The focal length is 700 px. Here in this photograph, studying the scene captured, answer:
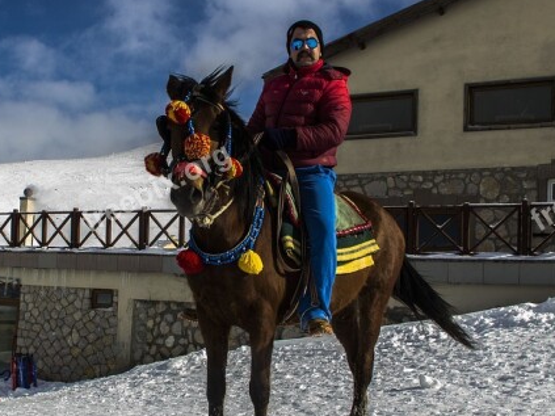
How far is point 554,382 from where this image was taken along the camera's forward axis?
6.97 meters

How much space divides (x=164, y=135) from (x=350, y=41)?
1383 cm

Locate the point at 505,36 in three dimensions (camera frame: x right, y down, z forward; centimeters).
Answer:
(489, -372, 1609)

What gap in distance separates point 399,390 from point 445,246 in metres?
7.92

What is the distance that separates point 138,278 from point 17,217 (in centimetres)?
446

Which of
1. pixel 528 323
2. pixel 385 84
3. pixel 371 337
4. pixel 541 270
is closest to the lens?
pixel 371 337

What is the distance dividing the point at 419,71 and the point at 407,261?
11649mm

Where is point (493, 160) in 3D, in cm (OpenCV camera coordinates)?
(463, -101, 1592)

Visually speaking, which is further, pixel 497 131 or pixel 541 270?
pixel 497 131

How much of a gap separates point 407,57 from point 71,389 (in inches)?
434

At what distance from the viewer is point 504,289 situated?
12082mm

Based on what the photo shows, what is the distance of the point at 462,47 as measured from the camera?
16.3m

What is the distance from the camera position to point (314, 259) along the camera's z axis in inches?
166

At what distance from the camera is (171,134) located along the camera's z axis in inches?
148

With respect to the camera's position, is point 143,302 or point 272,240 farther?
point 143,302

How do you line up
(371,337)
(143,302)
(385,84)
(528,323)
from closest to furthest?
(371,337)
(528,323)
(143,302)
(385,84)

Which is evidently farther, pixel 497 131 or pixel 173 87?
pixel 497 131

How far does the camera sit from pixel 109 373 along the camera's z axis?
46.7 ft

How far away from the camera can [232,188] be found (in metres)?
3.95

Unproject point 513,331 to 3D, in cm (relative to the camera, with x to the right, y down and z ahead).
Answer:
(305, 162, 957)

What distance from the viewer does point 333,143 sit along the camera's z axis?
4474 millimetres

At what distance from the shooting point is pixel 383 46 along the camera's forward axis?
16.9m

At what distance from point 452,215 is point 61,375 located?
8.77 meters
